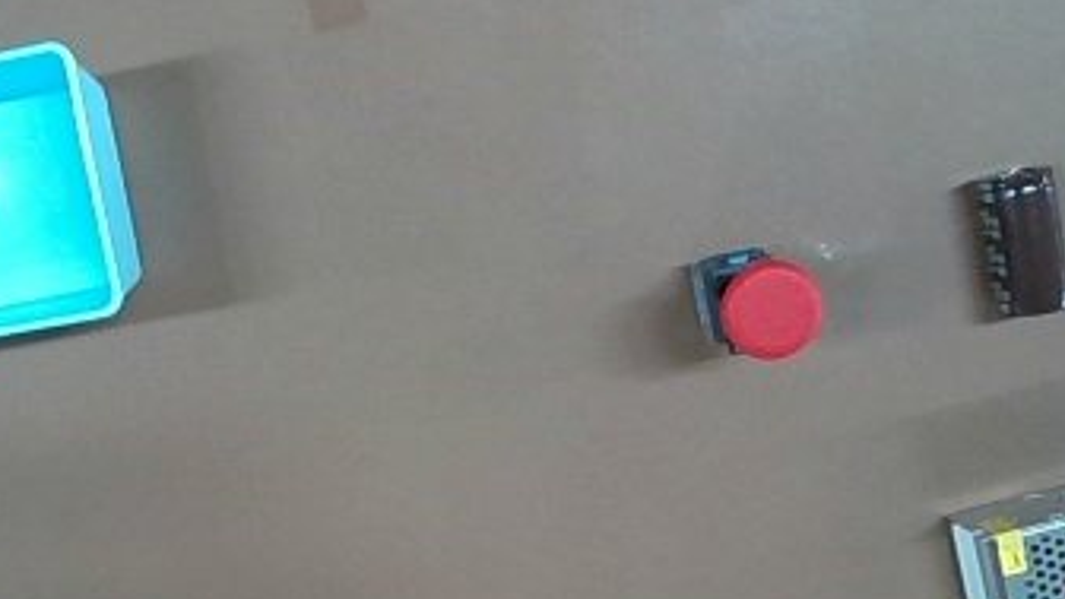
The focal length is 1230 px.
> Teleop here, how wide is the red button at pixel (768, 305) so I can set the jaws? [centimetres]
3.9
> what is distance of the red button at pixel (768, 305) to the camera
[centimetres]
47.3
